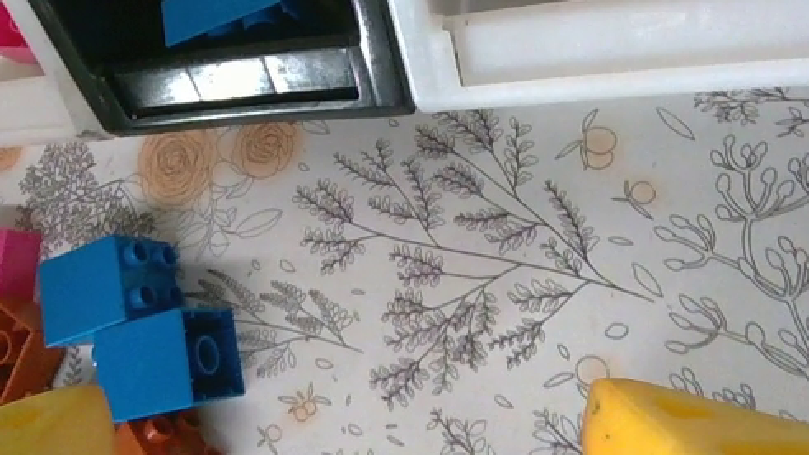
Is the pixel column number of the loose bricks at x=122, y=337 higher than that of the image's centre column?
no

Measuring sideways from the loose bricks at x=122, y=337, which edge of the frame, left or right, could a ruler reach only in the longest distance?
right

